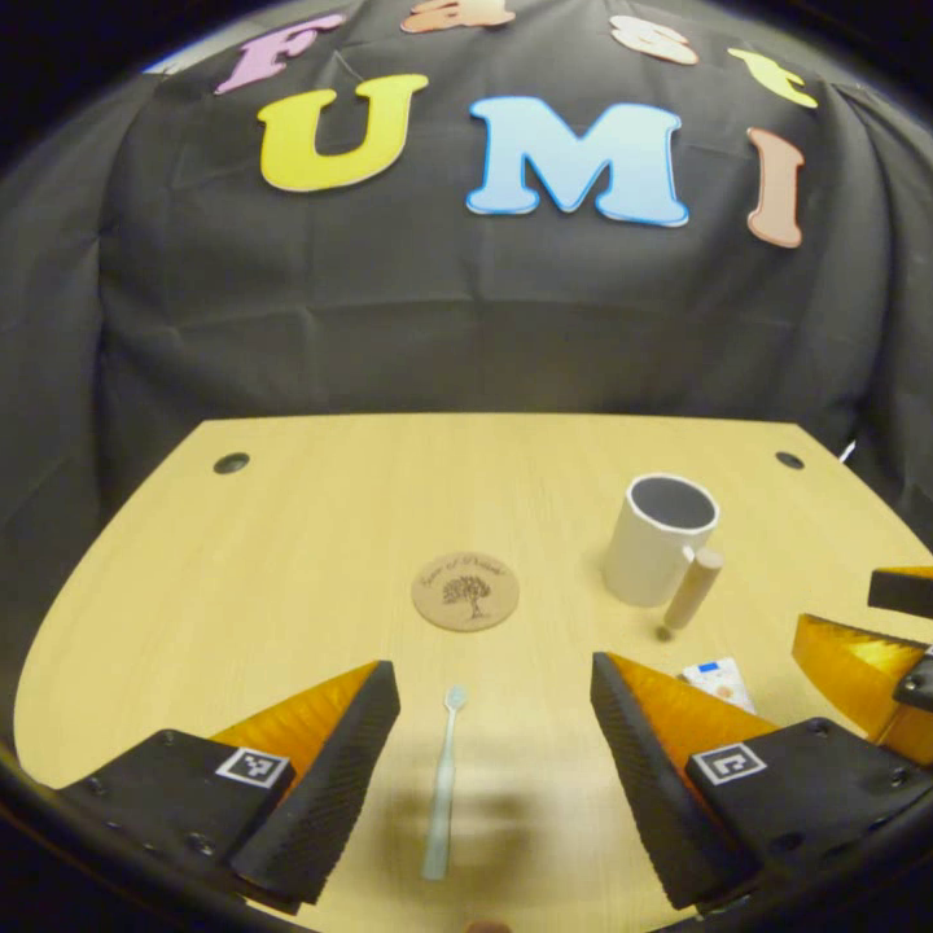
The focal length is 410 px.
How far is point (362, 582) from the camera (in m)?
0.356
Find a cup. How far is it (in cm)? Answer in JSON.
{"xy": [670, 509], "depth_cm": 34.8}
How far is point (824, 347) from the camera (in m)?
0.709
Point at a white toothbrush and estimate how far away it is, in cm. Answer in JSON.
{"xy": [446, 760], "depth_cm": 21.4}
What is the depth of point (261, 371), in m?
0.756
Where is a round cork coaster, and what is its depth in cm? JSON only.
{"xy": [463, 587], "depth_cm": 35.9}
